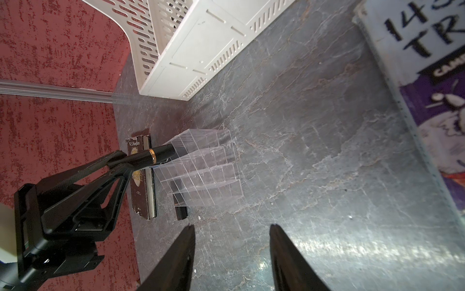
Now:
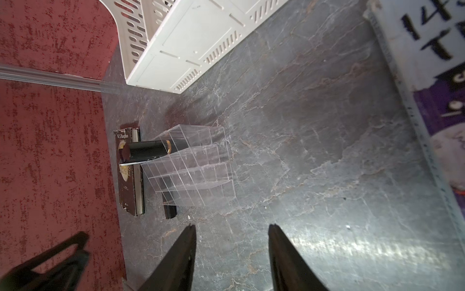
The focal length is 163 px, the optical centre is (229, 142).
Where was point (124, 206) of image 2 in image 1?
[137, 211]
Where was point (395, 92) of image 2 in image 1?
[386, 88]
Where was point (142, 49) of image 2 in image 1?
[153, 61]
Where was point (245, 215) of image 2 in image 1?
[252, 212]
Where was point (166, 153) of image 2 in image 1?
[176, 157]
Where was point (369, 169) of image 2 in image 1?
[366, 161]
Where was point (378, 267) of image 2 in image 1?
[381, 254]
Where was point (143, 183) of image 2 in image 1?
[155, 188]
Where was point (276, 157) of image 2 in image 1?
[279, 155]
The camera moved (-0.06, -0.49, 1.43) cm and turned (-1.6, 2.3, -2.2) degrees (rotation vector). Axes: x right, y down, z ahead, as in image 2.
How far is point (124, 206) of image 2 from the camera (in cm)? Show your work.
In image 1: (137, 211)
Lens distortion: small
Corrected for the turn = (137, 211) rotated by (1.6, -2.3, 2.2) degrees = (127, 204)
Shift in x = 127 - 124 = 3 px, too small to triangulate
Estimated depth: about 48.1 cm
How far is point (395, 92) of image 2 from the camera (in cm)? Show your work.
In image 1: (386, 88)
Lens distortion: small
Corrected for the turn = (386, 88) rotated by (1.6, -2.3, 2.2) degrees = (377, 91)
Shift in x = 377 - 395 = -18 px
Pixels from centre = 377 - 229 = 148 px
Depth = (focal length * move right - pixels from centre * move ahead) / shift = (163 * (-0.06) - 148 * 1.43) / (-18) = (-9.78 - 211.64) / (-18) = -221.42 / (-18) = 12.3 cm
